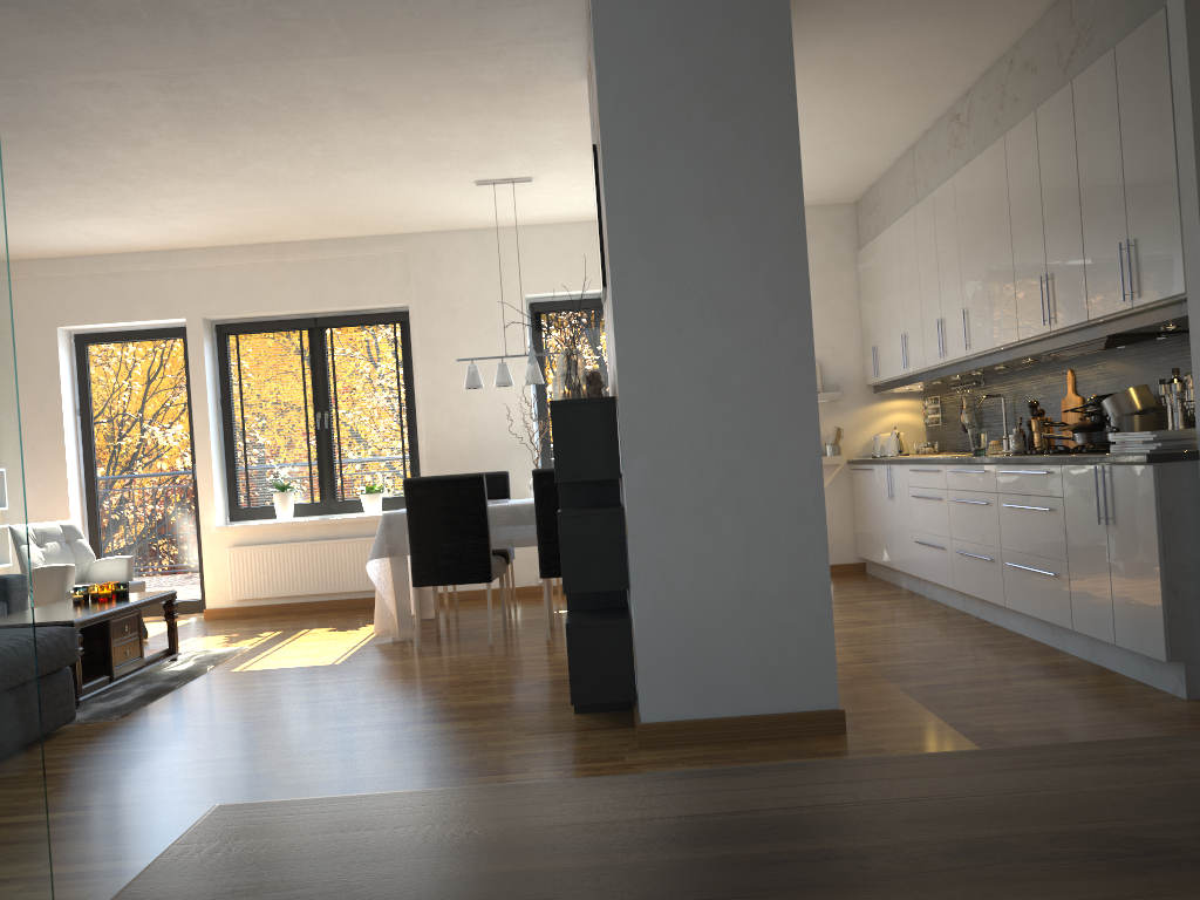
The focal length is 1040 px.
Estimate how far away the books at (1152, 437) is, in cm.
381.7
